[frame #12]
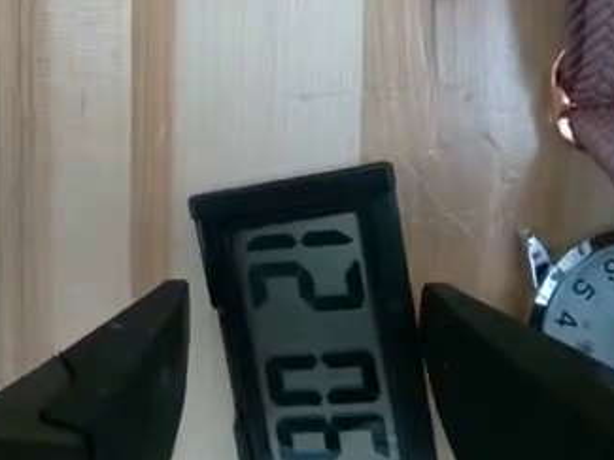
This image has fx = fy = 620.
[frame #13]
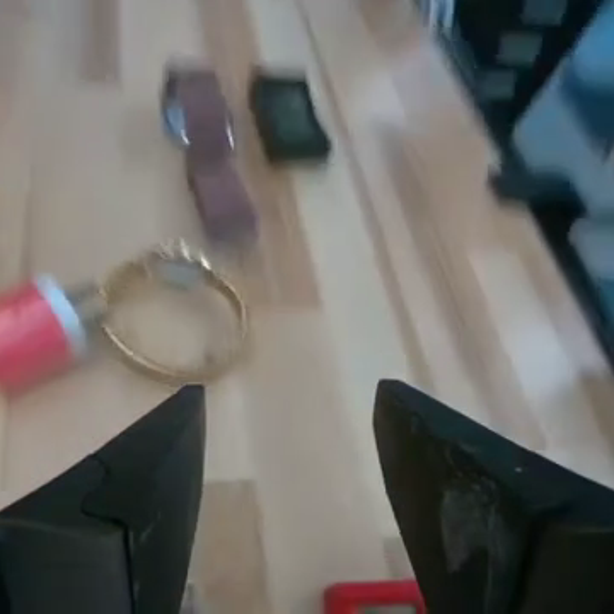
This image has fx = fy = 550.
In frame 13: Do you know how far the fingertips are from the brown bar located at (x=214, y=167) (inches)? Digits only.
7.4
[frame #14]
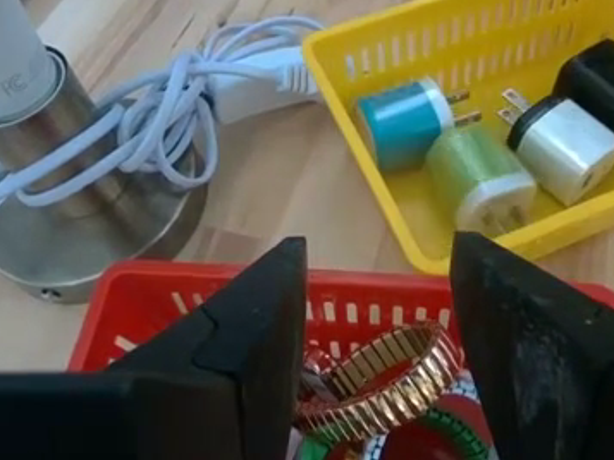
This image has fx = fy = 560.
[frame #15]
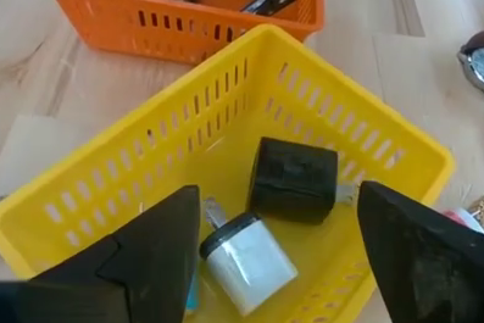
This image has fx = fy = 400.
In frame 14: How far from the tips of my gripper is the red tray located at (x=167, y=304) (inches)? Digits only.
3.7
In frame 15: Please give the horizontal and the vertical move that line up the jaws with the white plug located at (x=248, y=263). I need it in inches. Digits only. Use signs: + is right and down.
(-0.4, 2.0)
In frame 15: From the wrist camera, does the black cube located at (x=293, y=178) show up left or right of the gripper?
right
